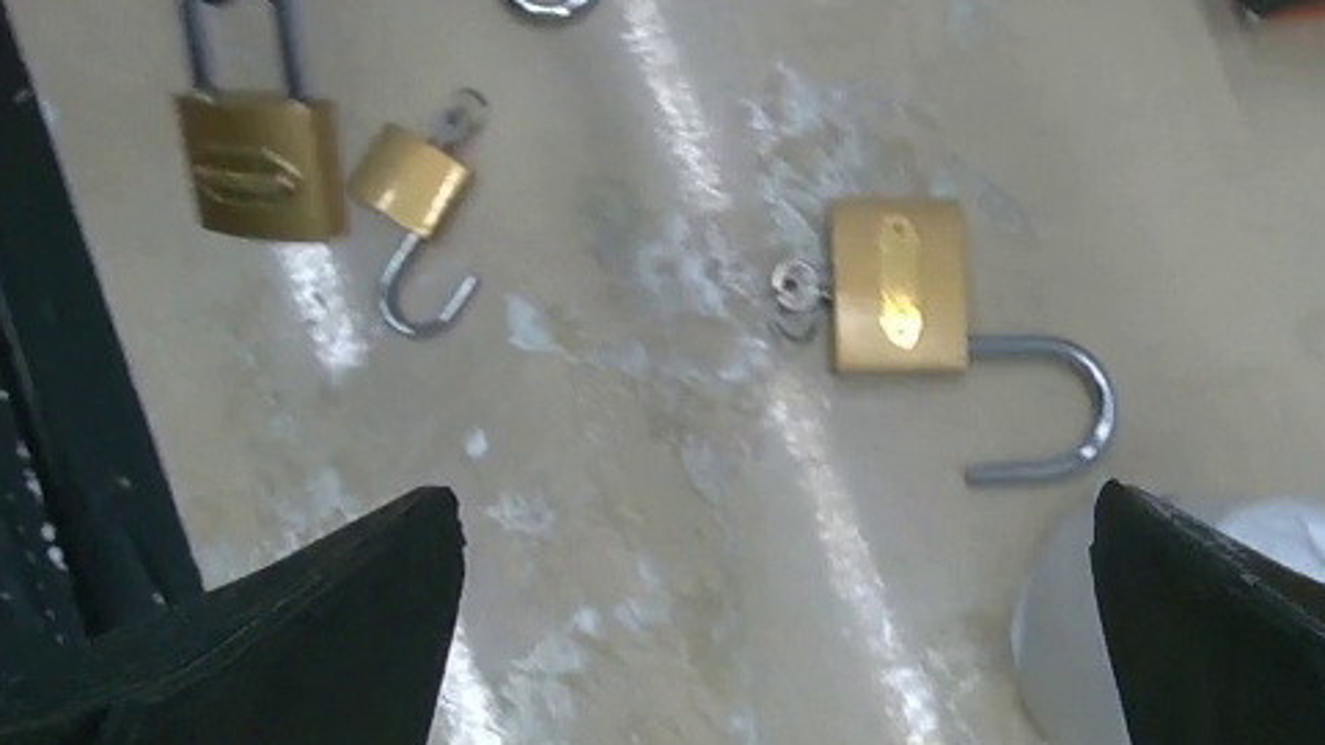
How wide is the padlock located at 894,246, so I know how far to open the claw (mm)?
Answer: 51
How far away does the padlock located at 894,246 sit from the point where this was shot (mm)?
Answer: 407
